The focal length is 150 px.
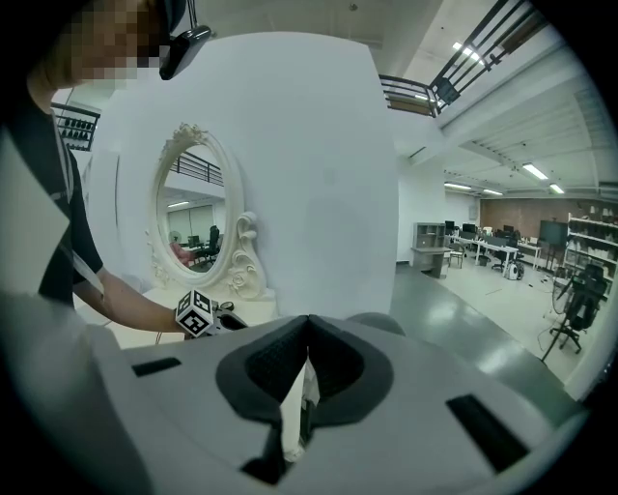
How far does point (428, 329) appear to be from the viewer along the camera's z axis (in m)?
1.353

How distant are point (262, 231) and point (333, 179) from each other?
0.315m

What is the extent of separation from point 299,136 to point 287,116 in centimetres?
10.5

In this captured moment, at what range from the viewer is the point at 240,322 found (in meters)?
0.376

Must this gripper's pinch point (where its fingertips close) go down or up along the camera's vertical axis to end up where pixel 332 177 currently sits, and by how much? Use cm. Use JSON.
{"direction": "up", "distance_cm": 28.5}

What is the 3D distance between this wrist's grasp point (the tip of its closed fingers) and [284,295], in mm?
487

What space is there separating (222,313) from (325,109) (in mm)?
761

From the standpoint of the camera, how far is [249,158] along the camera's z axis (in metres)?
0.474

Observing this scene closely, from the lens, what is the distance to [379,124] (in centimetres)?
41.4

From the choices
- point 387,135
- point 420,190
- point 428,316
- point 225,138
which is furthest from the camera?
point 420,190

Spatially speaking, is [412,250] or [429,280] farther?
[412,250]

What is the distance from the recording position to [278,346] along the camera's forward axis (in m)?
0.073

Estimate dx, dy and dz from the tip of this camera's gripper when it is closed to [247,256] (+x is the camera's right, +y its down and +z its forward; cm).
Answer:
(-21.1, -1.3, 38.9)

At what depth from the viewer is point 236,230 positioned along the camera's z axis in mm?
474

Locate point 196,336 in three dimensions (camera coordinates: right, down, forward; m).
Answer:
(-0.266, 0.217, 0.260)

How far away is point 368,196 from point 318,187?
0.177 metres

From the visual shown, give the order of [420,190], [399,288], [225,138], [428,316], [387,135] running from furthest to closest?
1. [420,190]
2. [399,288]
3. [428,316]
4. [225,138]
5. [387,135]

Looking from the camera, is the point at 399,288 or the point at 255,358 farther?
the point at 399,288

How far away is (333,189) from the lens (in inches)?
18.73

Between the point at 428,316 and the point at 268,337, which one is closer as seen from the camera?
the point at 268,337

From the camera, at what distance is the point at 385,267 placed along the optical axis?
19.90 inches

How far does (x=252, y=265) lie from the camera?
0.504 m

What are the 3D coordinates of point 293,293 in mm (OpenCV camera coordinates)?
(-63, 190, 557)

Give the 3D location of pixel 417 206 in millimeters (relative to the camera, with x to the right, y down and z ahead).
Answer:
(2565, -918, 2920)

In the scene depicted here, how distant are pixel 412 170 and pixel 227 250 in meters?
4.027

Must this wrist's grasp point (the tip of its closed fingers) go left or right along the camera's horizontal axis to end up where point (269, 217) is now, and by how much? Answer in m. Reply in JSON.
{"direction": "left", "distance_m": 0.134}

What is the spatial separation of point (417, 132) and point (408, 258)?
2.690 metres
